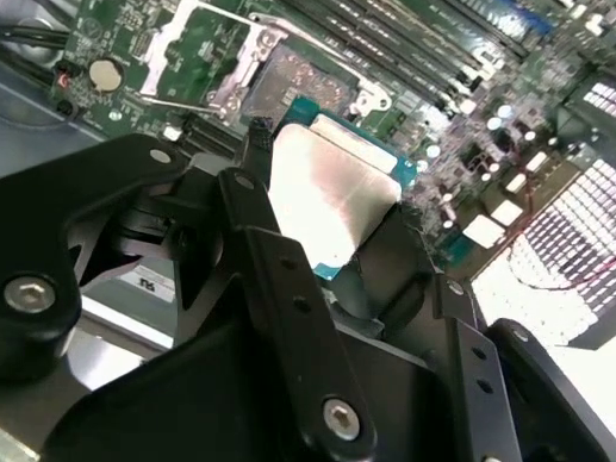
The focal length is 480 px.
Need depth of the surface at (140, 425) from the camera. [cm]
5.7 cm

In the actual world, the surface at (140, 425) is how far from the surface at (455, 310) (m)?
0.076 m

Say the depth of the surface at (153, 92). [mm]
256 mm

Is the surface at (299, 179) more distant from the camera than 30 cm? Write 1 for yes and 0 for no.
0

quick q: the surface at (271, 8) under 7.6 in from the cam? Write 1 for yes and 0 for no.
0

